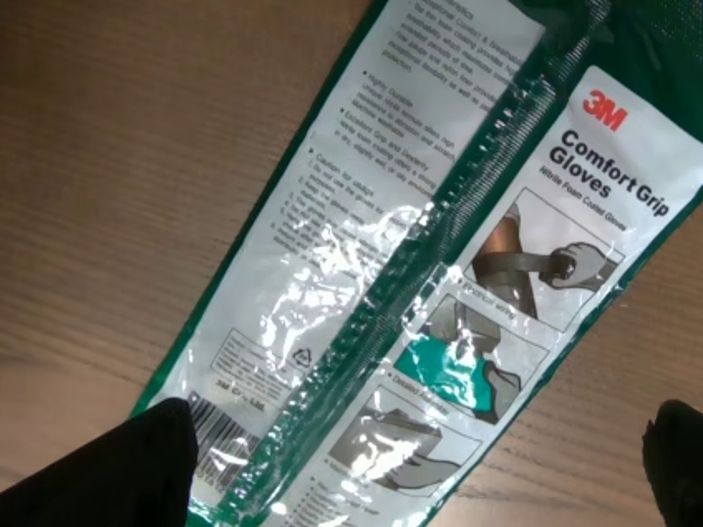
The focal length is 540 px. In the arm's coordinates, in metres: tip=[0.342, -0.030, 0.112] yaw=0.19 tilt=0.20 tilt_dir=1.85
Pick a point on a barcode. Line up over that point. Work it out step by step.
Barcode: at (226, 443)
Going straight down, the gripper lands at: (420, 260)
Offset right in the image ≈ -0.080 m
Offset up in the image ≈ -0.083 m
Image right, in the arm's axes = (cos(yaw), sin(yaw)) = (cos(0.19), sin(0.19)) = (0.982, 0.189)
Image up, in the arm's axes = (-sin(yaw), cos(yaw)) = (-0.189, 0.982)
Move = offset right × image right + offset up × image up = -0.080 × (0.982, 0.189) + (-0.083) × (-0.189, 0.982) = (-0.063, -0.097) m
New position = tip + move = (0.342, -0.030) + (-0.063, -0.097) = (0.279, -0.127) m
Distance to move = √((-0.063)² + (-0.097)²) = 0.116 m
Lined up before the move (within 0.02 m)? 0.116 ≥ 0.02, so no
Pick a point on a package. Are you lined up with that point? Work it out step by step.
Package: at (566, 75)
Going straight down, the gripper lands at: (420, 260)
Offset right in the image ≈ 0.048 m
Offset up in the image ≈ 0.064 m
Image right, in the arm's axes = (cos(yaw), sin(yaw)) = (cos(0.19), sin(0.19)) = (0.982, 0.189)
Image up, in the arm's axes = (-sin(yaw), cos(yaw)) = (-0.189, 0.982)
Move = offset right × image right + offset up × image up = 0.048 × (0.982, 0.189) + 0.064 × (-0.189, 0.982) = (0.035, 0.072) m
New position = tip + move = (0.342, -0.030) + (0.035, 0.072) = (0.377, 0.042) m
Distance to move = √(0.035² + 0.072²) = 0.080 m
Lined up (within 0.02 m)? 0.080 ≥ 0.02, so no
